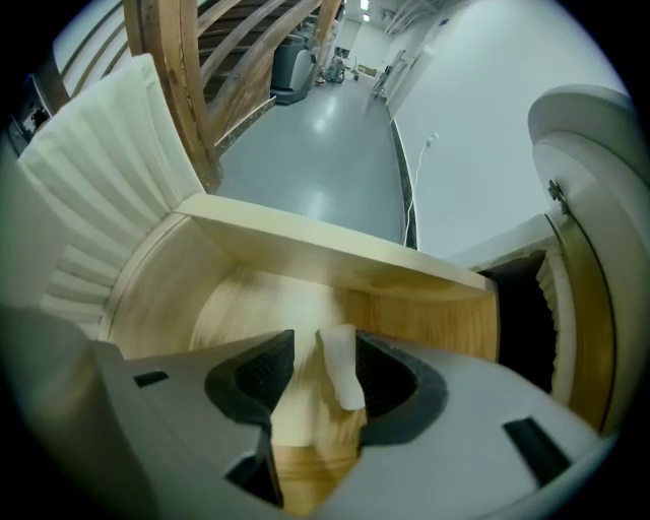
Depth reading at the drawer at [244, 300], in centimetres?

Approximately 14.6 cm.

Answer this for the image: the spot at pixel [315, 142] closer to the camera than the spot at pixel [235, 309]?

No.

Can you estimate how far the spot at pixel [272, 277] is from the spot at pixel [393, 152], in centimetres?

Approximately 174.7 cm.

